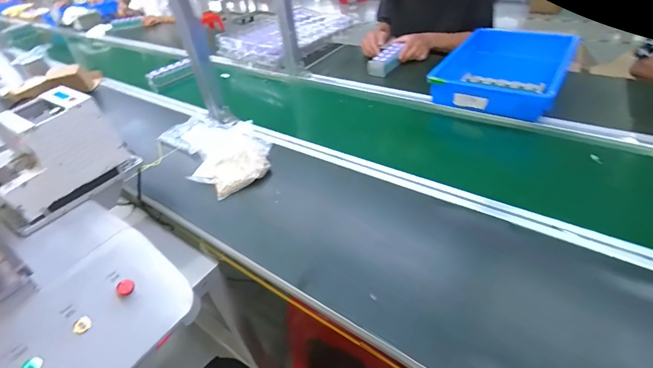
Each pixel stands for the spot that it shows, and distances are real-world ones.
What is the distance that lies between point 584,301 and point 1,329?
32.33 inches

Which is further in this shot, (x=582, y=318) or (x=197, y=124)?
(x=197, y=124)

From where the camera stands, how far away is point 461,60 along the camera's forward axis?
1.02m

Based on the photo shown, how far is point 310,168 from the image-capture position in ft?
2.92

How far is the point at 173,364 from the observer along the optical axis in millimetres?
1192

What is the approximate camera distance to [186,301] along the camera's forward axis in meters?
0.56

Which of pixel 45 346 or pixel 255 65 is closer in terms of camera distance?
pixel 45 346

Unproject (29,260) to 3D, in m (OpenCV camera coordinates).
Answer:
(-0.534, 0.137, 0.606)

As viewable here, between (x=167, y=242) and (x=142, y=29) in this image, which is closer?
(x=167, y=242)

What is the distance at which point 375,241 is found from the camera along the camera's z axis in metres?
0.84

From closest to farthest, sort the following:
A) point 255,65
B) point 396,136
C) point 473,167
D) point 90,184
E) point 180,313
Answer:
1. point 180,313
2. point 90,184
3. point 473,167
4. point 396,136
5. point 255,65

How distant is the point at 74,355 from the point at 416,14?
5.086 feet

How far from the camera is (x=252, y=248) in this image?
93.7cm

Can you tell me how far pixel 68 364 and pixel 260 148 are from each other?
529mm

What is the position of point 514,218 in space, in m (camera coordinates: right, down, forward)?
(0.351, 0.065, 0.630)

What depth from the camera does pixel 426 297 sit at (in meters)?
0.72

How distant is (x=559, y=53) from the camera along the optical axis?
1.04 metres

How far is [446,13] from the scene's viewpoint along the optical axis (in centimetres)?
142.9

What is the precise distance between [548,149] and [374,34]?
0.76m

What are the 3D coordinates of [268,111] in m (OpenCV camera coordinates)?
(-0.226, -0.283, 1.320)

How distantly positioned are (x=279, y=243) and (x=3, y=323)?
1.854 ft

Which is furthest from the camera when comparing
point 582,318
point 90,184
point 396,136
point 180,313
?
point 396,136

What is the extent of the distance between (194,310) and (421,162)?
71.2cm
